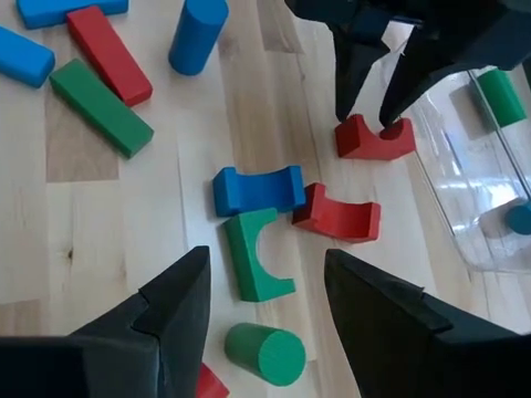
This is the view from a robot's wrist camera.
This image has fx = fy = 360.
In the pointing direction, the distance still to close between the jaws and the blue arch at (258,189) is 16.1 centimetres.
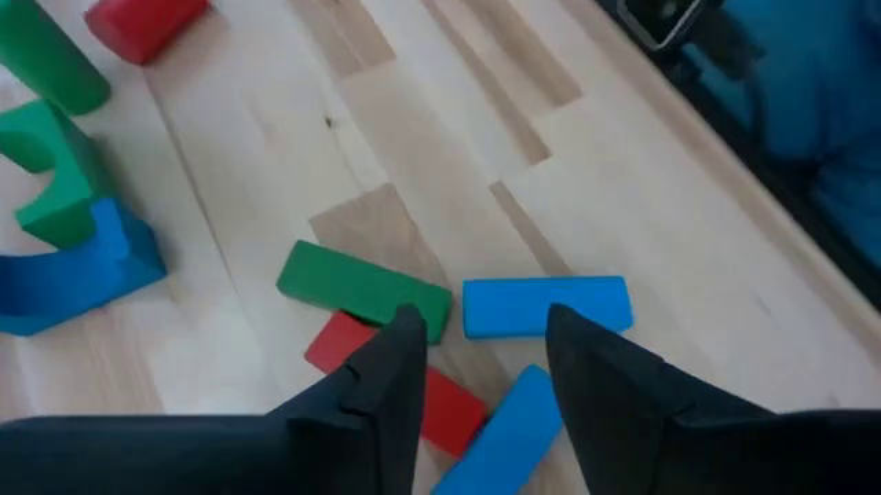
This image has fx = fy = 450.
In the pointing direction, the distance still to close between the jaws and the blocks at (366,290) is 8.1 centimetres.
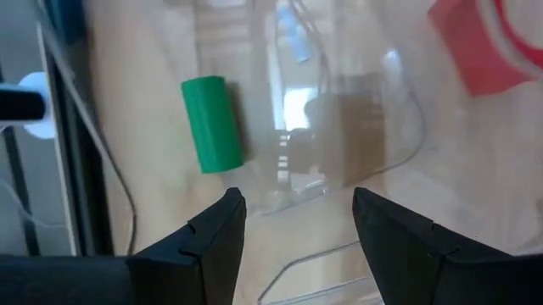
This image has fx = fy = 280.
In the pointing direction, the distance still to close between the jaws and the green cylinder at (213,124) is 7.4 centimetres.
